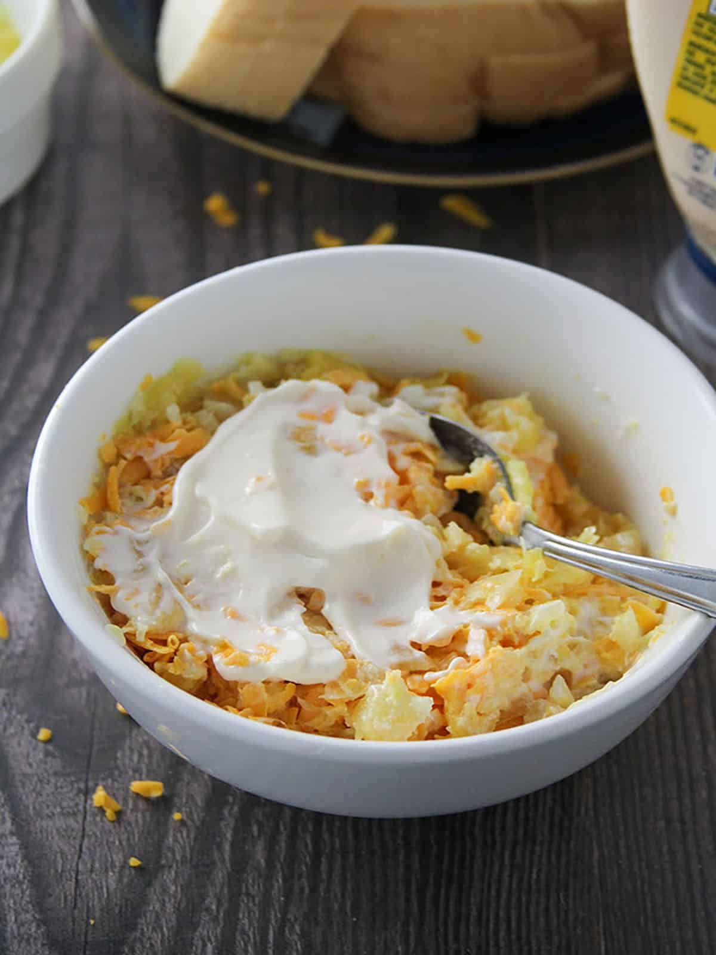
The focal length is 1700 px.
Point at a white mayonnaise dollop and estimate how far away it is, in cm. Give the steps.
Pixel: (289, 542)
Endpoints: (99, 567), (420, 521)
Apparent size = √((420 - 99)² + (567 - 521)²) = 324 px
Physical size ≈ 6.9 cm
Distance from the camera = focal length · physical size / apparent size = 1700 · 6.9 / 324 = 36.2 cm
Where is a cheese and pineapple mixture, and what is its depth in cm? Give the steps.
Pixel: (353, 552)
Endpoints: (95, 485), (654, 628)
Apparent size = √((654 - 95)² + (628 - 485)²) = 577 px
Physical size ≈ 12.4 cm
Distance from the camera = focal length · physical size / apparent size = 1700 · 12.4 / 577 = 36.5 cm
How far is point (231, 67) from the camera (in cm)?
47.9
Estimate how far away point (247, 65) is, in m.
0.479
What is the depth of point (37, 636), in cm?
40.3
